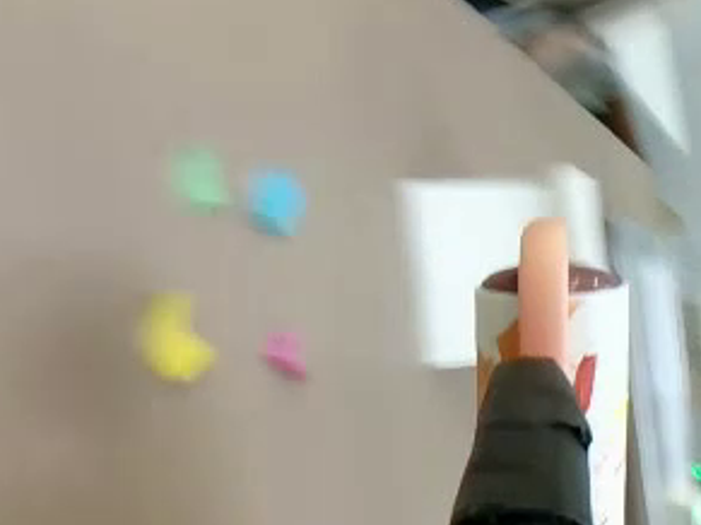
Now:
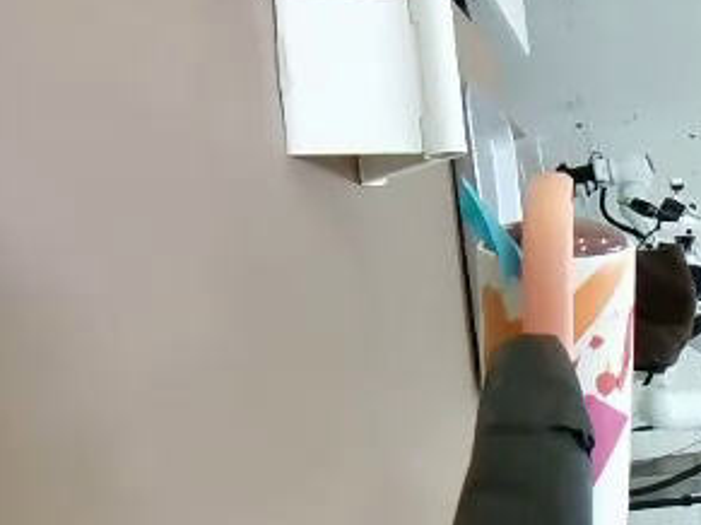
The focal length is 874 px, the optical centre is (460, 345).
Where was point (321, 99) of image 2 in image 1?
[449, 303]
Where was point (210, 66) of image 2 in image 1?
[326, 294]
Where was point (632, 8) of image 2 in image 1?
out of view
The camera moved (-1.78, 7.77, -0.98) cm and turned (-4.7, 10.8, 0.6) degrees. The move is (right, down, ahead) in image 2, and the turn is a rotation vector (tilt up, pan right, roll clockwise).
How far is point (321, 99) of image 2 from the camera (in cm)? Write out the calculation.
Same point in image 1: (449, 303)
Lens distortion: too large to triangulate
Depth by eye ≈ 47.9 cm
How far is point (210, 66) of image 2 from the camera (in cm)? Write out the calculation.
Same point in image 1: (326, 294)
Lens distortion: too large to triangulate
Depth by eye ≈ 39.0 cm
